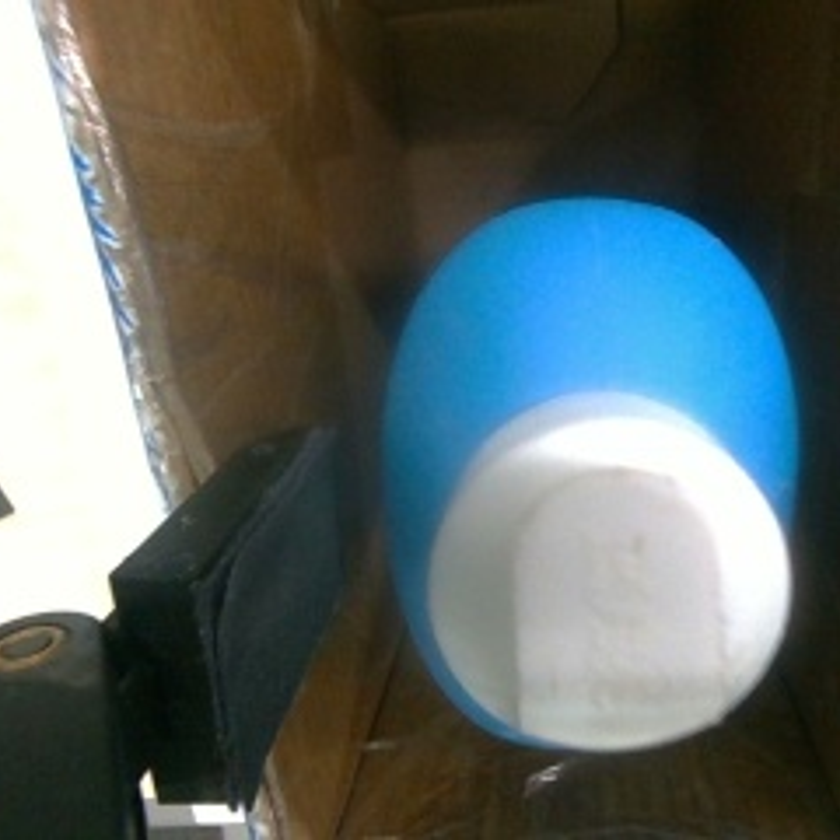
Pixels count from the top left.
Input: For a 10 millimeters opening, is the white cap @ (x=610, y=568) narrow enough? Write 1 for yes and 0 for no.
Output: 0
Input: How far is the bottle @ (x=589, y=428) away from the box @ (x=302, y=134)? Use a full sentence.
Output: The distance separating the bottle @ (x=589, y=428) and the box @ (x=302, y=134) is roughly 101 millimeters.
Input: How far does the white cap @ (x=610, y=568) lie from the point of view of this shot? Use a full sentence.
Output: By my estimate, the white cap @ (x=610, y=568) is 69 millimeters from the camera.
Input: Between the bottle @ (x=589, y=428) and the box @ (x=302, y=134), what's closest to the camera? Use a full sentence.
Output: In the comparison between the bottle @ (x=589, y=428) and the box @ (x=302, y=134), the closer to the camera is the bottle.
